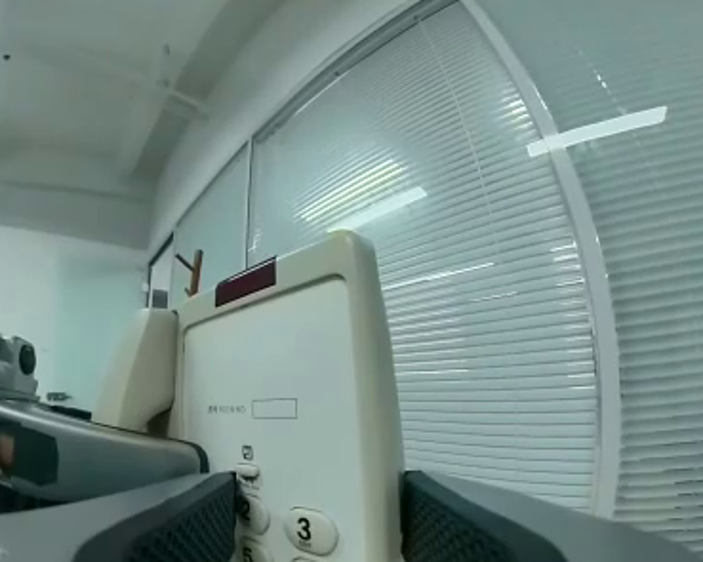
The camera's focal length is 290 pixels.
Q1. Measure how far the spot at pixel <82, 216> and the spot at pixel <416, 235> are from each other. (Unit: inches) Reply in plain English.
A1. Straight-line distance, the spot at pixel <82, 216> to the spot at pixel <416, 235>: 132.9 inches.

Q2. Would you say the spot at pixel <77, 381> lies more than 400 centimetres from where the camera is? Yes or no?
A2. no

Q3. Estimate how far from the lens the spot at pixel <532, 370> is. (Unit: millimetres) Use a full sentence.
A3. The distance from the camera to the spot at pixel <532, 370> is 492 millimetres.

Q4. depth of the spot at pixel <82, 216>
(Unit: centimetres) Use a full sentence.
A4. The range from the camera to the spot at pixel <82, 216> is 231.2 centimetres.

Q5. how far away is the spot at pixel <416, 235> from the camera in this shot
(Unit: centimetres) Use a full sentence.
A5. From where the picture was taken, the spot at pixel <416, 235> is about 72.1 centimetres away.

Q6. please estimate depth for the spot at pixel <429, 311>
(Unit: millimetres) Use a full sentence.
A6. The spot at pixel <429, 311> lies at roughly 658 millimetres from the camera.

